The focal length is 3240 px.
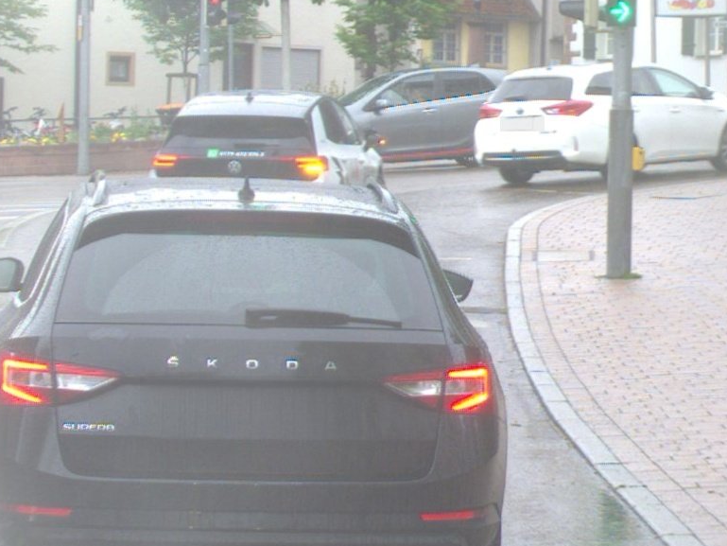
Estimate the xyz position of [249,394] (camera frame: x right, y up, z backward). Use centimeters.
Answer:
(-35, -36, -981)

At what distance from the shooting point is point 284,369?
32.1ft

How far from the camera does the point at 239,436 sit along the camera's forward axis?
9.80 metres

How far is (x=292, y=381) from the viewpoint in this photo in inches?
386

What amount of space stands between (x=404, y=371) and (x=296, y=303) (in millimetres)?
401

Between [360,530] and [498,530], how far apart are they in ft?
1.44

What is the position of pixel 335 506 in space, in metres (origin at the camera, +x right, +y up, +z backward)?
(-0.08, -0.70, -9.80)

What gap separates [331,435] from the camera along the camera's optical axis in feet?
32.1

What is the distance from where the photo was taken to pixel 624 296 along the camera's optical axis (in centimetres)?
2689

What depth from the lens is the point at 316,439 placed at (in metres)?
9.83

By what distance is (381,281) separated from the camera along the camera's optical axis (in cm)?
983

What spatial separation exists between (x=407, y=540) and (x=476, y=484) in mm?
268

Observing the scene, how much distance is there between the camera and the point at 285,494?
9774 millimetres

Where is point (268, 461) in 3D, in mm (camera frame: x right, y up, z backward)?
(-286, -563, -9802)

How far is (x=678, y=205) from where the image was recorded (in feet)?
114
